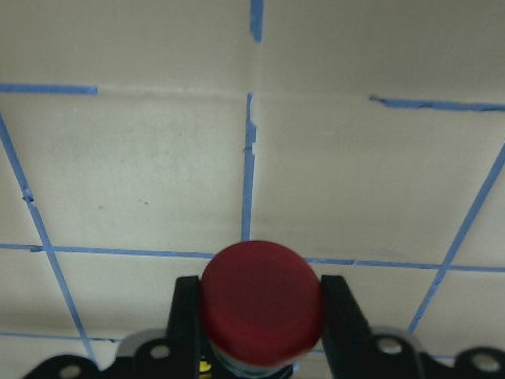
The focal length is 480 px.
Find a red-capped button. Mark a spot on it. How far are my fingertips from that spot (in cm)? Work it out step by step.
Where the fingertips would meet: at (259, 303), depth ≈ 16.0 cm
Red-capped button: at (261, 301), depth ≈ 13.7 cm
Forward = object depth − fingertip depth = 13.7 − 16.0 = -2.3 cm
Right of the fingertips ≈ -0.1 cm
Down from the fingertips ≈ -0.9 cm
Total distance = √(forward² + right² + down²) = √((-2.3)² + (-0.1)² + (-0.9)²) = 2.5 cm
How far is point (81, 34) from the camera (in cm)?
39.1
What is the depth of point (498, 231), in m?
0.53
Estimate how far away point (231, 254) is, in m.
0.15
